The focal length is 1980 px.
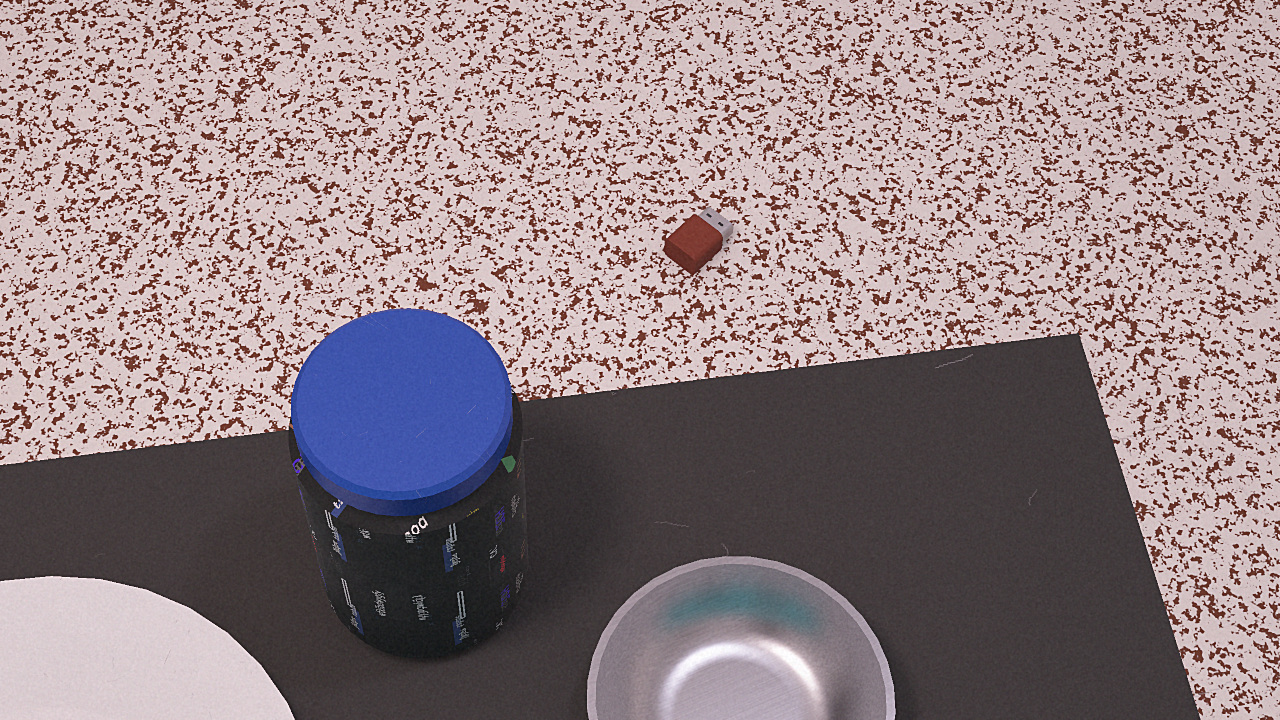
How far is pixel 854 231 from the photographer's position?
0.811m

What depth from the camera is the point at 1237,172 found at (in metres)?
0.832

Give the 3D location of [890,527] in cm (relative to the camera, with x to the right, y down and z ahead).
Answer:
(9.4, 6.3, 74.1)

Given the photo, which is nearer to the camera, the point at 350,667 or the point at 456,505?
the point at 456,505

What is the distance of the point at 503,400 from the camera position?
618mm

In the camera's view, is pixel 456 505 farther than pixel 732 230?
No

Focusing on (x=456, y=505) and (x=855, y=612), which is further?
(x=855, y=612)

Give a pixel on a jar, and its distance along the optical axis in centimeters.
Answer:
(412,480), 60.3 centimeters

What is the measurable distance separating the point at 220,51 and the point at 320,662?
0.287 m

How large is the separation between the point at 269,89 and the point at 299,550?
0.217 m

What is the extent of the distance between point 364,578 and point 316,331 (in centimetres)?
15.7

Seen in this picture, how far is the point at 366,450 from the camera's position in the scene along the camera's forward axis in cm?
60.8

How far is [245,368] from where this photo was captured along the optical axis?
76.9 cm

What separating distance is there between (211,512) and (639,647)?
0.556 feet

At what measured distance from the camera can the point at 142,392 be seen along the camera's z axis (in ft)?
2.501

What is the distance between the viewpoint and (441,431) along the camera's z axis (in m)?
0.612

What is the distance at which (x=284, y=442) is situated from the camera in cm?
75.2

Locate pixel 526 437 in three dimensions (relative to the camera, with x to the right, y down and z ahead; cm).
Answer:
(-4.3, 3.0, 75.6)
